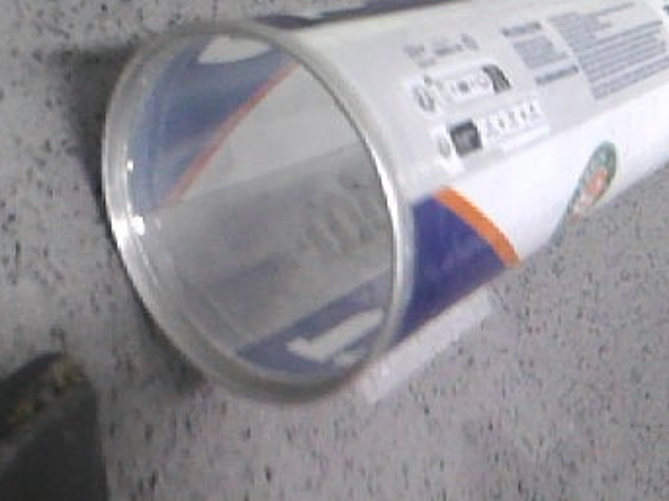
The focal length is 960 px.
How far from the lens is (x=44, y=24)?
213mm

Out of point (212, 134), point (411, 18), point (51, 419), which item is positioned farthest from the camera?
point (212, 134)

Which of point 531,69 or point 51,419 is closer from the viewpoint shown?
point 51,419

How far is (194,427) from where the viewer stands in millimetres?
210

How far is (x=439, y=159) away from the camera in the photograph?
0.177 m

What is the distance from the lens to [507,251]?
0.205 m

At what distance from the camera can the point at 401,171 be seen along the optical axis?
0.169m

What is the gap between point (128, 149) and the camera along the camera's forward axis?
20.8cm

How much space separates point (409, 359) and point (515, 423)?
4.8cm

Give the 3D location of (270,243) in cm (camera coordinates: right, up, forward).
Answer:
(-1.6, 0.2, 23.7)

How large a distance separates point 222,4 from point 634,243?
209mm

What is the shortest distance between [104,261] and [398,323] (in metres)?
0.068

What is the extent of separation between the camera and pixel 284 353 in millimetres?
218

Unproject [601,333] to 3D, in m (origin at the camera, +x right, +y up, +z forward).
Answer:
(0.096, -0.030, 0.343)

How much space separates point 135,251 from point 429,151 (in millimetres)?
72

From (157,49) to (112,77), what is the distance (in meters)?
0.038

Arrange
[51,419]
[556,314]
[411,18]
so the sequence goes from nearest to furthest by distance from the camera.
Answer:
[51,419] < [411,18] < [556,314]

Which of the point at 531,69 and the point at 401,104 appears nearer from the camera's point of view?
the point at 401,104

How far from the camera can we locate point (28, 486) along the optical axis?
0.292 ft

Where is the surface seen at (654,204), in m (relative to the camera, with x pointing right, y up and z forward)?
(0.138, 0.020, 0.407)

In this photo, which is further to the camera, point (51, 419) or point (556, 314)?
point (556, 314)

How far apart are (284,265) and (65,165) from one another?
0.058 metres

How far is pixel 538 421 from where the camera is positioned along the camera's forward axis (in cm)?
29.9
